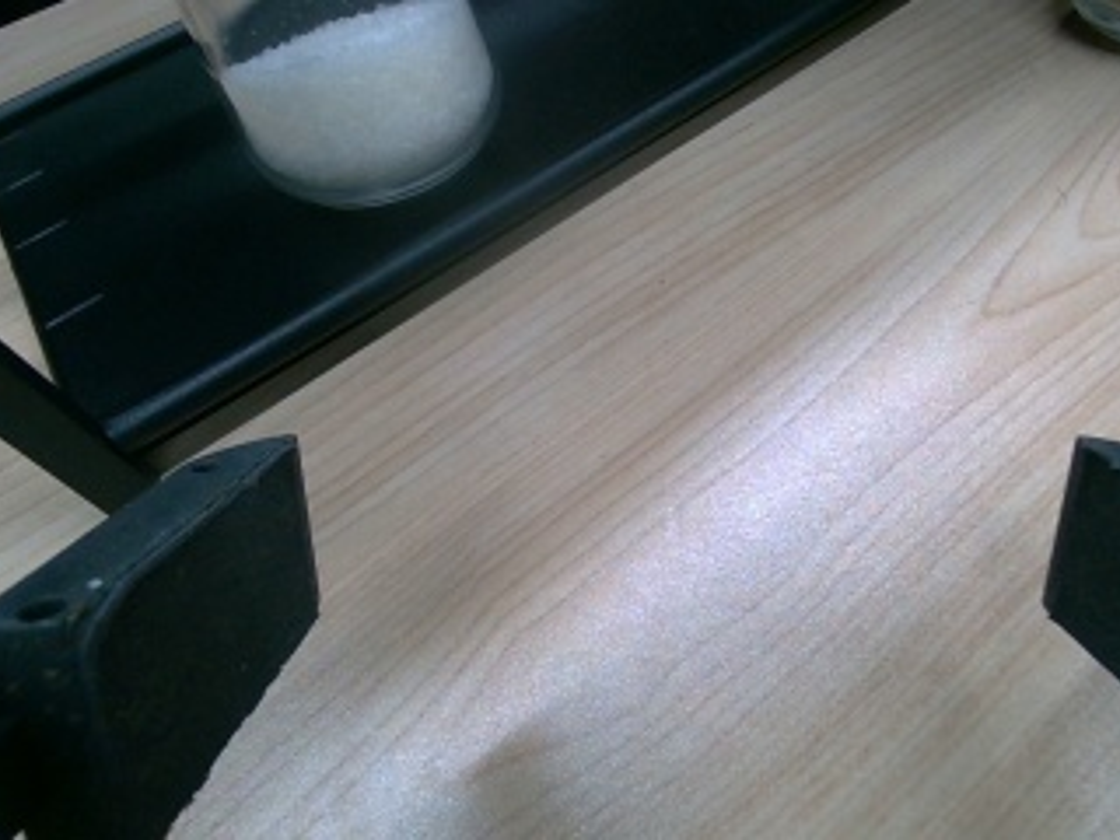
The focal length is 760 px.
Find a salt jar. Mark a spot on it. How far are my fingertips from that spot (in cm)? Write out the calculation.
Where the fingertips would meet: pixel (671, 464), depth ≈ 11.2 cm
Salt jar: pixel (358, 78), depth ≈ 15.9 cm
Forward = object depth - fingertip depth = 15.9 - 11.2 = 4.7 cm
Right of the fingertips ≈ -6.1 cm
Down from the fingertips ≈ -7.9 cm
Total distance = √(forward² + right² + down²) = √(4.7² + (-6.1)² + (-7.9)²) = 11.0 cm
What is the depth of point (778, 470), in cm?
13.2
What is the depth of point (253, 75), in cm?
16.2
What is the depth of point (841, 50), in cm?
21.3
